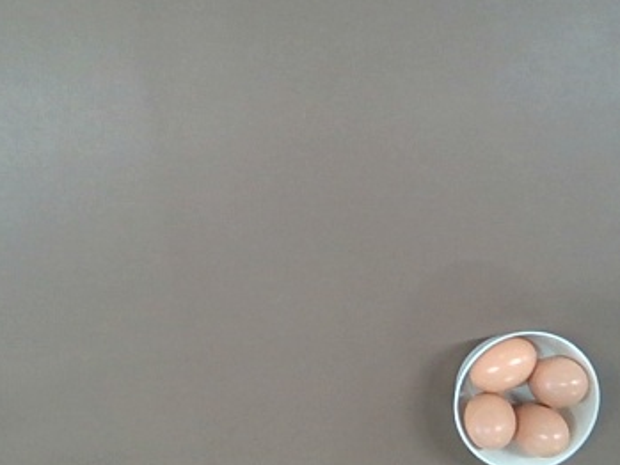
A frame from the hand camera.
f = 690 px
Q1. Along the viewing direction, how far away is pixel x=528, y=158, in millimeters?
A1. 574

Q2. What distance separates pixel x=446, y=389 from pixel x=206, y=238, in millimeters?
A2. 242

Q3. Is pixel x=119, y=268 less than 240 millimetres from the camera? Write 1 for yes and 0 for no.
A3. 0

Q4. Give an estimate of the distance between pixel x=119, y=268 and pixel x=132, y=300. In millimeters, please.
A4. 29

